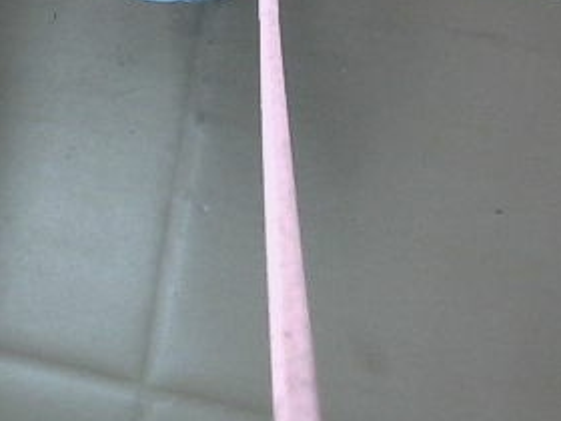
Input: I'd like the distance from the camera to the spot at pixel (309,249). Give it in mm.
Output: Roughly 462 millimeters
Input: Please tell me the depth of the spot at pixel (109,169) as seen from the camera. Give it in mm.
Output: Roughly 469 millimeters
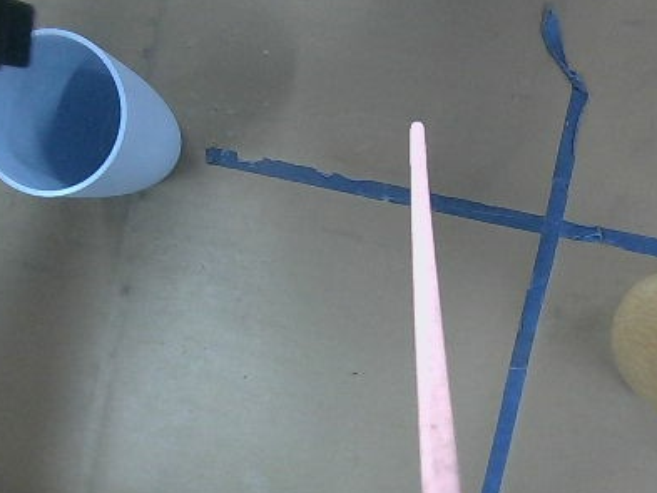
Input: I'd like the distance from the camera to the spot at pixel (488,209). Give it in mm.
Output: Roughly 444 millimeters
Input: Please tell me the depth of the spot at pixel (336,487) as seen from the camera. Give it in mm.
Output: Roughly 462 millimeters
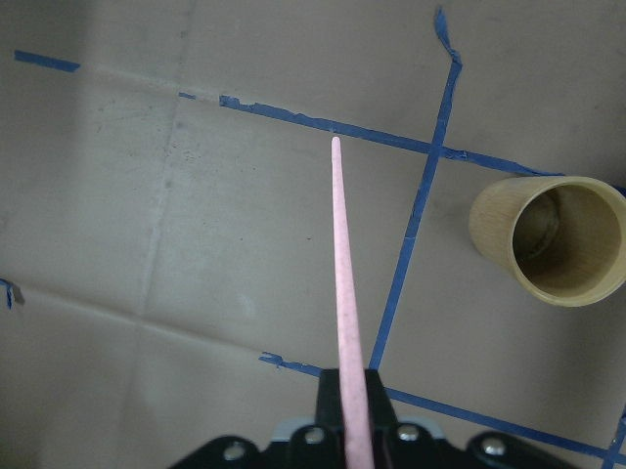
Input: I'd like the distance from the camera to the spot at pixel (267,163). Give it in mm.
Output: Roughly 436 millimeters
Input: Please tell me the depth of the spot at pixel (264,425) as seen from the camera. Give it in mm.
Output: Roughly 469 millimeters
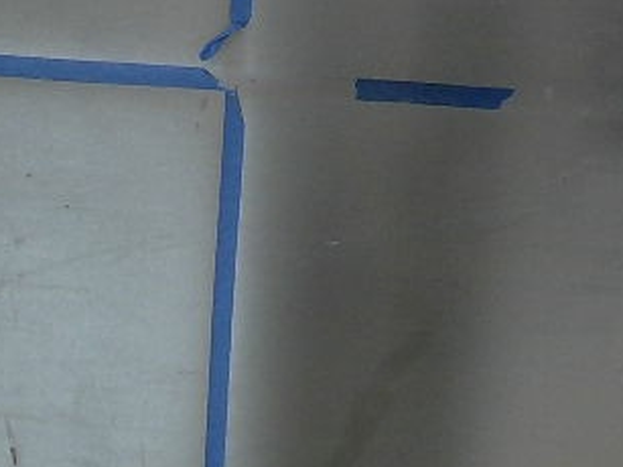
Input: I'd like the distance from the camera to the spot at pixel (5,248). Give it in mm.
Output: Roughly 451 millimeters
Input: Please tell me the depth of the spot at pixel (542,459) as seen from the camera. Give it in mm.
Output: Roughly 480 millimeters
